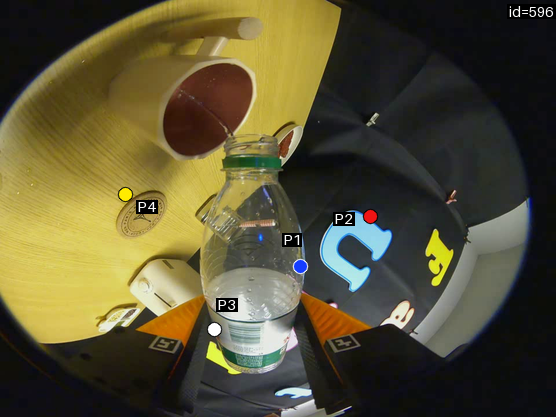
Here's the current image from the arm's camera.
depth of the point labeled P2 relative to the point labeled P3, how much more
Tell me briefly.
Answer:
Roughly 0.649 metres farther from the camera.
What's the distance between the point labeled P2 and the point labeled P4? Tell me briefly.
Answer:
Just about 0.824 metres.
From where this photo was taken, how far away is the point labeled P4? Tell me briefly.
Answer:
About 0.179 metres.
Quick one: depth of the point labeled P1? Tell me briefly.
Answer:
The point labeled P1 sits about 0.102 metres away.
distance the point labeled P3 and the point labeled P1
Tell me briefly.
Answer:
It comes to 0.081 metres.
